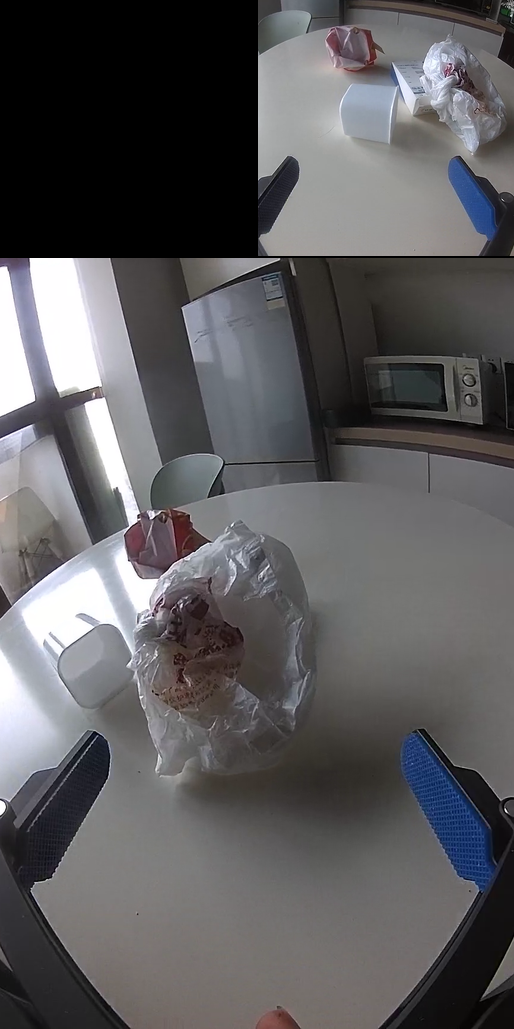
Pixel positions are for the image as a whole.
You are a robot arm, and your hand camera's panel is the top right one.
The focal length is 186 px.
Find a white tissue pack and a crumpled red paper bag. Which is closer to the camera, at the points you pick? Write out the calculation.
White tissue pack: pixel (369, 116), depth ≈ 20.1 cm
Crumpled red paper bag: pixel (351, 50), depth ≈ 33.2 cm
Depths: 20.1 < 33.2
Closer: white tissue pack
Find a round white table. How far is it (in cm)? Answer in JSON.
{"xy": [298, 210], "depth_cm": 15.2}
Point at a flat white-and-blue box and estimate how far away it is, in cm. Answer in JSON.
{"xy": [411, 86], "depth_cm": 27.0}
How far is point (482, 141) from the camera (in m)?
0.205
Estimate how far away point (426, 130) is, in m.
0.245
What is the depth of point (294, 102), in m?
0.283
